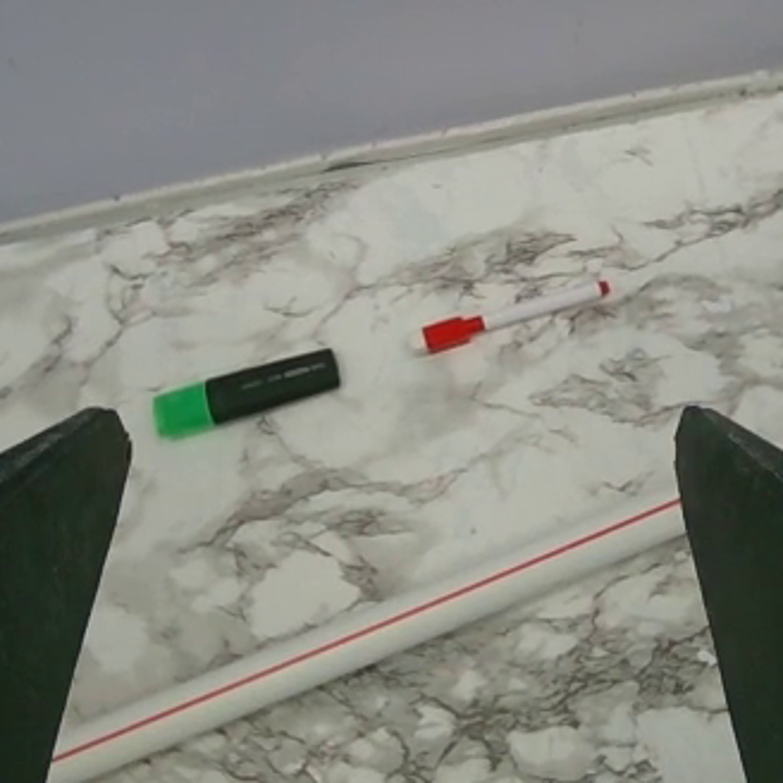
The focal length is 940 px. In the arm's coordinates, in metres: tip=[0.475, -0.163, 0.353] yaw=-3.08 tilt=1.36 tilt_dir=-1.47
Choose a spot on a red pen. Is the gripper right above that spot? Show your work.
Red pen: pixel (512, 313)
Spot straight below the gripper: (543, 675)
Error right in the image ≈ -0.007 m
Error up in the image ≈ 0.188 m
Image right, in the arm's axes = (cos(yaw), sin(yaw)) = (cos(-3.08), sin(-3.08)) = (-0.998, -0.062)
Image up, in the arm's axes = (-sin(yaw), cos(yaw)) = (0.062, -0.998)
Move = error right × image right + error up × image up = -0.007 × (-0.998, -0.062) + 0.188 × (0.062, -0.998) = (0.019, -0.187) m
Target = tip + move = (0.475, -0.163) + (0.019, -0.187) = (0.494, -0.350) m
Length of the move = √(0.019² + (-0.187)²) = 0.188 m
Lined up (within 0.02 m)? 0.188 ≥ 0.02, so no
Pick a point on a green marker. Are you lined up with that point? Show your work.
Green marker: pixel (247, 399)
Spot straight below the gripper: (543, 675)
Error right in the image ≈ -0.155 m
Error up in the image ≈ 0.145 m
Image right, in the arm's axes = (cos(yaw), sin(yaw)) = (cos(-3.08), sin(-3.08)) = (-0.998, -0.062)
Image up, in the arm's axes = (-sin(yaw), cos(yaw)) = (0.062, -0.998)
Move = error right × image right + error up × image up = -0.155 × (-0.998, -0.062) + 0.145 × (0.062, -0.998) = (0.164, -0.135) m
Target = tip + move = (0.475, -0.163) + (0.164, -0.135) = (0.639, -0.298) m
Length of the move = √(0.164² + (-0.135)²) = 0.212 m
Lined up (within 0.02 m)? 0.212 ≥ 0.02, so no
